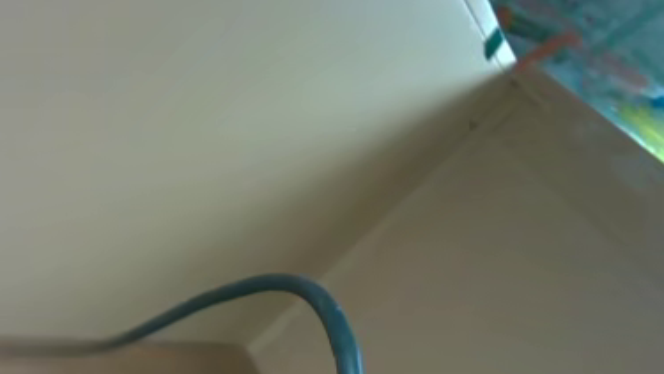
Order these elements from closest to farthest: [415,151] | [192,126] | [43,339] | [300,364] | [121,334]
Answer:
[192,126], [43,339], [121,334], [415,151], [300,364]

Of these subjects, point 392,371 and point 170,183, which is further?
point 392,371

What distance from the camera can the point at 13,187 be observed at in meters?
0.597

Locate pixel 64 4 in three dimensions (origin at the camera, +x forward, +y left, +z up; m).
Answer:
(0.506, 0.226, 0.154)

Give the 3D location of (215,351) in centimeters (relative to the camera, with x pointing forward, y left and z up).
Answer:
(107.7, 22.0, -31.1)

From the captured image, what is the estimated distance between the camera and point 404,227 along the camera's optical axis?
3.444ft

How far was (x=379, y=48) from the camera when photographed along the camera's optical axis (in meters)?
0.762

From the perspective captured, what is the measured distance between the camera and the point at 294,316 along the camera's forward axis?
111.6 cm

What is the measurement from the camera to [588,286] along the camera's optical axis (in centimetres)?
87.2

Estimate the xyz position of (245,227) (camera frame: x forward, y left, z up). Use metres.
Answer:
(0.861, 0.128, -0.061)

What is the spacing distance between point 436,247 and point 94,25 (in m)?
0.670

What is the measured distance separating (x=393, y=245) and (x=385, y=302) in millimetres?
105

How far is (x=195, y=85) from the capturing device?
2.096ft

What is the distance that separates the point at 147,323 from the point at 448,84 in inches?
23.58

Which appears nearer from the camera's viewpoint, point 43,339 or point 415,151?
point 43,339

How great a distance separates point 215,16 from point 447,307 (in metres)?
0.617

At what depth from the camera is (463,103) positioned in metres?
0.958

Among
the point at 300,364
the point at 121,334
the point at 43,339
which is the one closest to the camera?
the point at 43,339

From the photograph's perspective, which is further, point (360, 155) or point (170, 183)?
point (360, 155)

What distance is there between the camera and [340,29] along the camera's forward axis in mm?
703

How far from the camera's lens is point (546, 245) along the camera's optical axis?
92.1 cm

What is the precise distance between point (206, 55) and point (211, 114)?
0.078m

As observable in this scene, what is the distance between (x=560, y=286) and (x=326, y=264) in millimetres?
414
